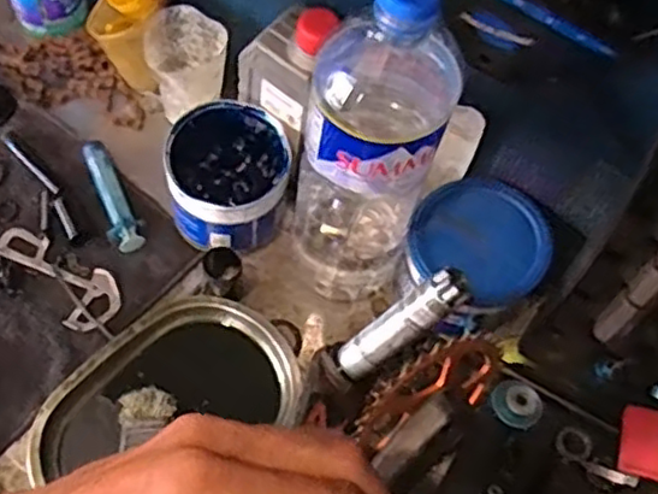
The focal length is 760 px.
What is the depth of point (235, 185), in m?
0.608
